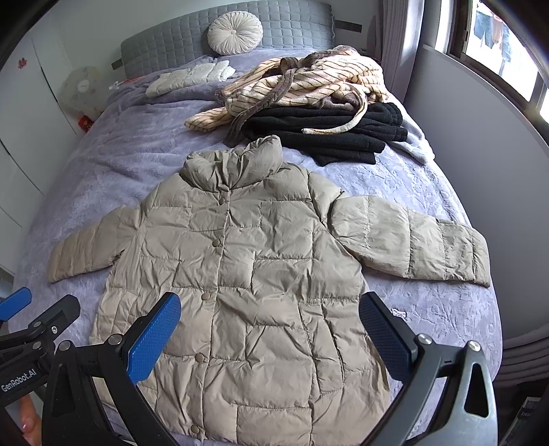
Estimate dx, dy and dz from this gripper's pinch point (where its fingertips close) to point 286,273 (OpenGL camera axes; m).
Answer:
(0.027, -0.027, -0.208)

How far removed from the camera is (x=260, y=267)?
35.0 cm

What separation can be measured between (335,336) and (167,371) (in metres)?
0.264

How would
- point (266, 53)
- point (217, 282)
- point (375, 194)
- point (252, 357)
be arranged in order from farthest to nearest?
1. point (266, 53)
2. point (375, 194)
3. point (217, 282)
4. point (252, 357)

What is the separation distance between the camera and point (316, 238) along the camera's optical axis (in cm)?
36.8

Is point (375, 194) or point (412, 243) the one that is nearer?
point (412, 243)

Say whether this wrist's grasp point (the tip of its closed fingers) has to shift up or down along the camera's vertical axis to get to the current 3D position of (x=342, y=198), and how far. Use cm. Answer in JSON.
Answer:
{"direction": "up", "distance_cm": 10.9}

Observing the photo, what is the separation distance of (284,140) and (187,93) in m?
0.668

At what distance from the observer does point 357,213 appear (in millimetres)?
385

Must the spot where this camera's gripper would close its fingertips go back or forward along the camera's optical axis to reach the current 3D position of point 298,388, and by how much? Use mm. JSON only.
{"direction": "forward", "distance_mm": 100}

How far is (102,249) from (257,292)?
391 mm

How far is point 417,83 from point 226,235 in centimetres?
146.9

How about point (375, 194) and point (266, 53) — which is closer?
point (375, 194)

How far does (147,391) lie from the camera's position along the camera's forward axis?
22.6 cm

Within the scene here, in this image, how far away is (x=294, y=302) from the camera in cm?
31.6

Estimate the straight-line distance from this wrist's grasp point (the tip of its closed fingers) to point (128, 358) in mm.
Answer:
91

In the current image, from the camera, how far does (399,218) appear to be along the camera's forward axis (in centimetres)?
37.8

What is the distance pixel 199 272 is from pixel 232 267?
0.061 meters

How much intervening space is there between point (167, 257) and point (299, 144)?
0.405 meters

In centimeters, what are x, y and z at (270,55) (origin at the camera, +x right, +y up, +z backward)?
(1.1, 112.2, -96.8)

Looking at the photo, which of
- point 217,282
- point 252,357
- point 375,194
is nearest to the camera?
point 252,357

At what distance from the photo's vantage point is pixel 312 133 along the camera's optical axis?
48.6cm

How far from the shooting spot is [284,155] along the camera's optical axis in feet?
1.645

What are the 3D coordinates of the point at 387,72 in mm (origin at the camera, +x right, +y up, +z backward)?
(793, 1090, -933)

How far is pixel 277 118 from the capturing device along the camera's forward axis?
49.9 cm

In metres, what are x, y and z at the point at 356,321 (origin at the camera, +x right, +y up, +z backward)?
(0.136, -0.135, -0.291)

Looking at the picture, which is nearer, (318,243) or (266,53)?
(318,243)
